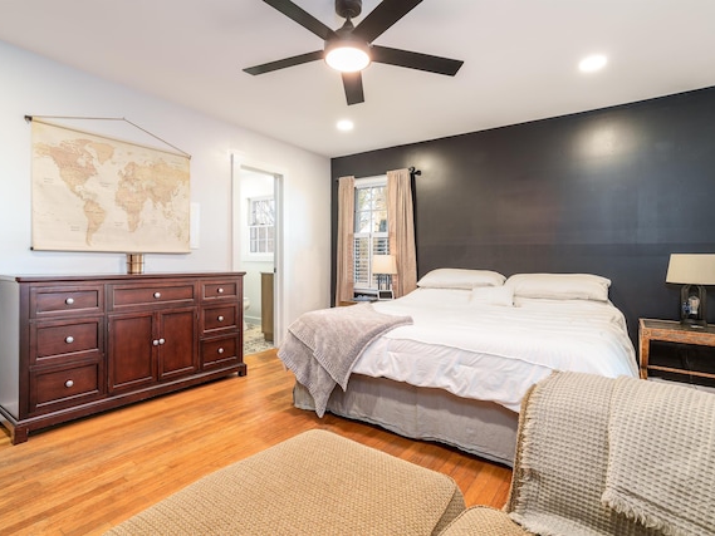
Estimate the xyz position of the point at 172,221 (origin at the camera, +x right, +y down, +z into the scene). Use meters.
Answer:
(-1.68, -0.42, 3.36)

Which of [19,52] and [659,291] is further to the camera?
[659,291]

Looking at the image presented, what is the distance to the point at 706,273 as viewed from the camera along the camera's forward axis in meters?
2.94

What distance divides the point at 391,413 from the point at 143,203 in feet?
8.60

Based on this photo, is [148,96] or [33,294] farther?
[148,96]

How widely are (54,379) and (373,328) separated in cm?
204

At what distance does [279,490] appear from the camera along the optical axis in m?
0.96

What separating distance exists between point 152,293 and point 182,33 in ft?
5.94

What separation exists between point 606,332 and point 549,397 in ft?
5.00

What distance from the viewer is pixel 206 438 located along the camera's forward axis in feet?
7.48

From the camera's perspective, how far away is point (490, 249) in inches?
165

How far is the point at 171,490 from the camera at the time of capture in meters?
1.76

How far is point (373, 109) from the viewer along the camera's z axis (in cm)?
361

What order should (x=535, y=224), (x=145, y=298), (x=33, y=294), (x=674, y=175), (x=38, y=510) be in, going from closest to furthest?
(x=38, y=510) < (x=33, y=294) < (x=145, y=298) < (x=674, y=175) < (x=535, y=224)

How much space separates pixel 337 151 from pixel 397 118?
1357 millimetres

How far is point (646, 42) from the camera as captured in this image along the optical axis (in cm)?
251

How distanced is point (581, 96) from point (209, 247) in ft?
12.0

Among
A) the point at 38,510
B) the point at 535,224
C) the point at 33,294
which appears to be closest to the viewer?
the point at 38,510

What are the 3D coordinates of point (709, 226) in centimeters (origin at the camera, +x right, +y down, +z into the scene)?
(288, -34, 319)

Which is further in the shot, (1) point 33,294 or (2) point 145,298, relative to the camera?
(2) point 145,298

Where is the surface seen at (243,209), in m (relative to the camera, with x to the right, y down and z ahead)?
(-1.91, -0.98, 6.19)

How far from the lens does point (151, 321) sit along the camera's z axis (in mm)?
2812

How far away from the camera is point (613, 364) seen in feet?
6.02
